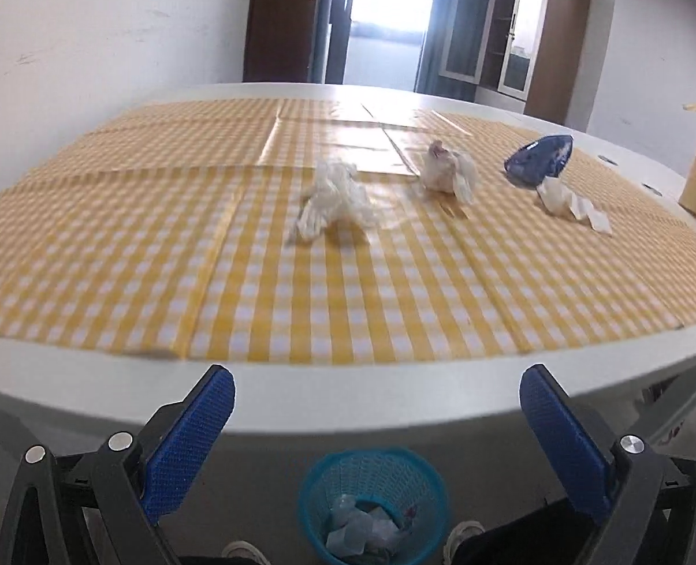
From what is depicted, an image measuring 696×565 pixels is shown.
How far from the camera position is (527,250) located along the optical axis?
0.29 metres

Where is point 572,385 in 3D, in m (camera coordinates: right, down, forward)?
(0.128, 0.061, 0.169)

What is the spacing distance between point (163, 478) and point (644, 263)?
45.0cm

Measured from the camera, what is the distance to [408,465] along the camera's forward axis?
0.61 meters

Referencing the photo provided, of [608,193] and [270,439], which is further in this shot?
[608,193]

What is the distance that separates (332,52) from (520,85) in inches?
71.43

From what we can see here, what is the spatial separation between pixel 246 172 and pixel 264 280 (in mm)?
193

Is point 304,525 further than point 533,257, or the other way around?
point 304,525

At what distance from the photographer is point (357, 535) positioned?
62.7 cm

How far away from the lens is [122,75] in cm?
67.6

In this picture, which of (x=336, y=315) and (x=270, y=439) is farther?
(x=336, y=315)

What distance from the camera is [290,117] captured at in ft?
1.97

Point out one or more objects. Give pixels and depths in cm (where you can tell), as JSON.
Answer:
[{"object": "yellow checked cloth", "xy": [313, 266], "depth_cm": 23.8}, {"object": "blue mesh basket", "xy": [374, 513]}, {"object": "white table", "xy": [348, 392], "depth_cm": 16.2}]

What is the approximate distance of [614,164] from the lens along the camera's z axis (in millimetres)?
747

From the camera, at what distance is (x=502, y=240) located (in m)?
0.30

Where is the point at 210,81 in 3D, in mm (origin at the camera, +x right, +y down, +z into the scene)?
(-695, -971, 1445)

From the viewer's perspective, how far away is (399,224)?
0.30 meters

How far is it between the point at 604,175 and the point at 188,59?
1468 mm
